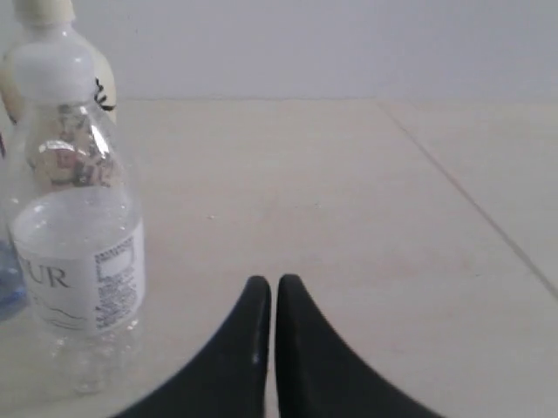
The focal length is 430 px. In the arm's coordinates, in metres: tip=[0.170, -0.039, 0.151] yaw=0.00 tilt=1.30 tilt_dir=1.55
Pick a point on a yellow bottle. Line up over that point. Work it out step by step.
Yellow bottle: pixel (104, 73)
Going straight down, the gripper lands: below the picture
Error right in the picture ~ -0.107 m
Error up in the picture ~ 0.184 m
Picture right, in the arm's axes = (cos(yaw), sin(yaw)) = (cos(0.00), sin(0.00)) = (1.000, 0.000)
Picture up, in the arm's axes = (-sin(yaw), cos(yaw)) = (0.000, 1.000)
Move = error right * picture right + error up * picture up = -0.107 * (1.000, 0.000) + 0.184 * (0.000, 1.000) = (-0.107, 0.184) m
Goal = tip + move = (0.170, -0.039) + (-0.107, 0.184) = (0.063, 0.145) m
Length of the move = sqrt((-0.107)**2 + 0.184**2) = 0.213 m
Lined up to begin with (within 0.02 m)? 0.213 >= 0.02, so no
